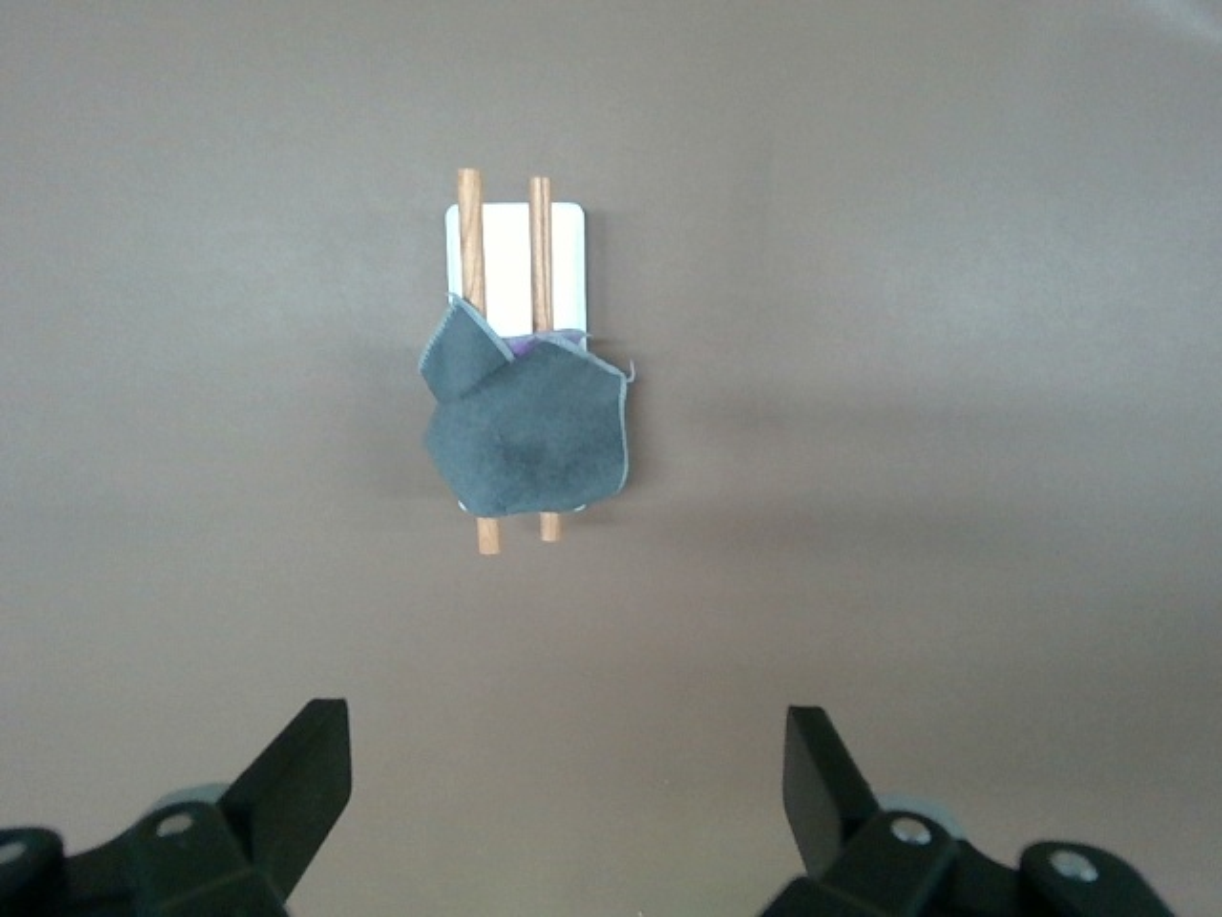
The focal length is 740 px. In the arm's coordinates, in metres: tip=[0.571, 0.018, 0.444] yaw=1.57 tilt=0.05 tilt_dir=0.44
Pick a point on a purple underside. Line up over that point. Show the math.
Purple underside: pixel (524, 342)
Spot straight below the gripper: (590, 486)
Gap right in the picture ≈ -0.039 m
Gap up in the picture ≈ 0.098 m
Picture right, in the arm's axes = (cos(yaw), sin(yaw)) = (cos(1.57), sin(1.57)) = (0.001, 1.000)
Picture up, in the arm's axes = (-sin(yaw), cos(yaw)) = (-1.000, 0.001)
Move = gap right × picture right + gap up × picture up = -0.039 × (0.001, 1.000) + 0.098 × (-1.000, 0.001) = (-0.098, -0.039) m
Target = tip + move = (0.571, 0.018) + (-0.098, -0.039) = (0.473, -0.021) m
Distance to move = √((-0.098)² + (-0.039)²) = 0.105 m
Lined up already (within 0.02 m)? 0.105 ≥ 0.02, so no
